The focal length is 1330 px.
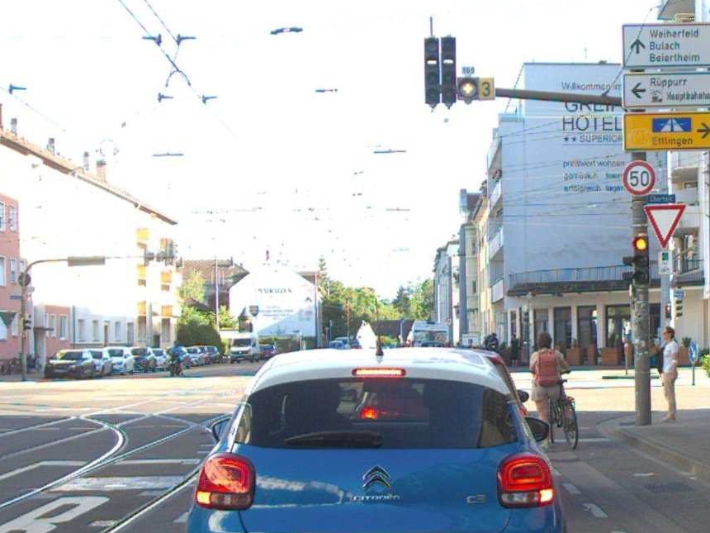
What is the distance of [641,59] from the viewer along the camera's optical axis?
75.5 ft

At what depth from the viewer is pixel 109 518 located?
11969 millimetres

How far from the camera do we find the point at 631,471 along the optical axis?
15875 mm

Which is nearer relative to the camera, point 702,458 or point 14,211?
point 702,458

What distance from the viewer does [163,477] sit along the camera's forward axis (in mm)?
15508

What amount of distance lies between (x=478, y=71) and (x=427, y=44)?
39.5 inches

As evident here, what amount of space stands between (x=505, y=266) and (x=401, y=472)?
68605mm

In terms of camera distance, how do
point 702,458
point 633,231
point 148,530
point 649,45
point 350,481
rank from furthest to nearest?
point 633,231 > point 649,45 > point 702,458 > point 148,530 > point 350,481

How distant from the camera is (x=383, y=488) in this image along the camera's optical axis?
5.57m

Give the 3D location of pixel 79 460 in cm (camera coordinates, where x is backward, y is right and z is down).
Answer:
(-1771, -353, 240)

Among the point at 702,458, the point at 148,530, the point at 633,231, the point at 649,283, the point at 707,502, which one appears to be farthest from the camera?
the point at 633,231

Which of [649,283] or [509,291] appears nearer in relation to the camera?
[649,283]

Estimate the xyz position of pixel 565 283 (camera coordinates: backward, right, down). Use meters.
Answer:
(-67.73, 10.73, 0.83)

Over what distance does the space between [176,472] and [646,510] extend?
6.04 m

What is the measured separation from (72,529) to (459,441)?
6.51 m

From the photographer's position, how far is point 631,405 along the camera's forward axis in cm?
2936

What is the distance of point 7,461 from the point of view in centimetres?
1792

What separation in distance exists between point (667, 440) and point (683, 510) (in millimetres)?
6427

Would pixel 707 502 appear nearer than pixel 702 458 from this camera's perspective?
Yes

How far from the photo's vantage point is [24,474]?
53.2ft

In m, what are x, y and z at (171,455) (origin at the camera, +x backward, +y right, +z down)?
(-18.30, -2.46, 2.43)

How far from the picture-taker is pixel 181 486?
14642 millimetres

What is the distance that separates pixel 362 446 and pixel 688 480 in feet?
32.4
